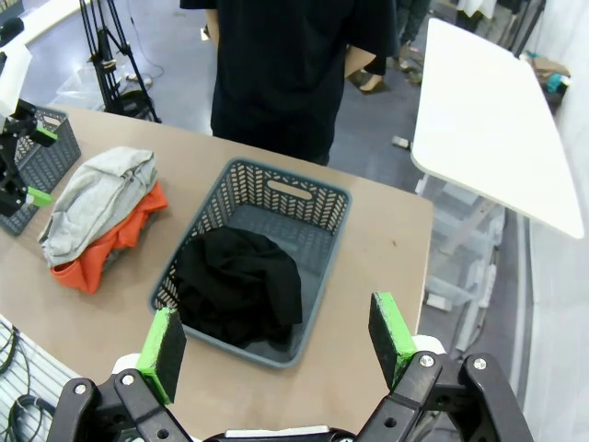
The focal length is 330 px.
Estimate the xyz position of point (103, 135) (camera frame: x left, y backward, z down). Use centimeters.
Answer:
(50.1, -76.0, -24.7)

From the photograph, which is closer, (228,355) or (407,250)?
(228,355)

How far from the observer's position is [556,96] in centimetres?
156.5

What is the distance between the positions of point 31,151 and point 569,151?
2426 millimetres

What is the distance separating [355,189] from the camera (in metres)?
0.704

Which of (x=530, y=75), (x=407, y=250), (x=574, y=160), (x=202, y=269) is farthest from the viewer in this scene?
(x=574, y=160)

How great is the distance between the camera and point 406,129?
2167mm

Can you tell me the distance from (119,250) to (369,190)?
52.4cm

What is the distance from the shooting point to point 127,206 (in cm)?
55.3

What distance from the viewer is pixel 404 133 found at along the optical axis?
213.6 cm

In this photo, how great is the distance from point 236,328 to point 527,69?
1.722 metres

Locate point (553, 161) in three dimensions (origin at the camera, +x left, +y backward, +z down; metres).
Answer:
(-0.867, -0.865, -0.228)

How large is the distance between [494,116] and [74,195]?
1211mm

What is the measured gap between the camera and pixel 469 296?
146.5 centimetres

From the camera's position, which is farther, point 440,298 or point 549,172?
point 440,298

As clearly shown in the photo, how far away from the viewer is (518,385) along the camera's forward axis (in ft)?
4.085

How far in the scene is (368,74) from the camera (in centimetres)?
234.8

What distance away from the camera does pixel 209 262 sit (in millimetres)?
444

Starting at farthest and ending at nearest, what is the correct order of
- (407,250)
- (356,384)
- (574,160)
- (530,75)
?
(574,160)
(530,75)
(407,250)
(356,384)

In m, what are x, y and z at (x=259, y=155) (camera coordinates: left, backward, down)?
(0.077, -0.742, -0.168)

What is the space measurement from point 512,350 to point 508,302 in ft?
0.871

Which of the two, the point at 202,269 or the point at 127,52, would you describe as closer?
the point at 202,269

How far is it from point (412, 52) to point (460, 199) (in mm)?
1852
